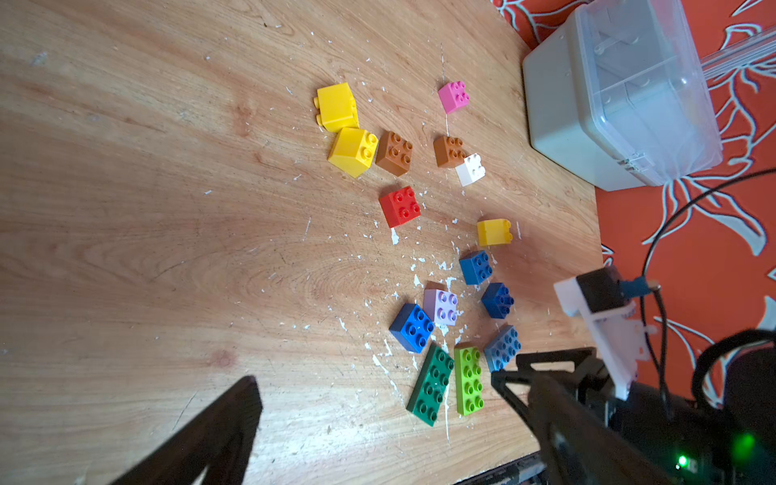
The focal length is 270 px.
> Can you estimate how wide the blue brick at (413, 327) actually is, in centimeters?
3.9
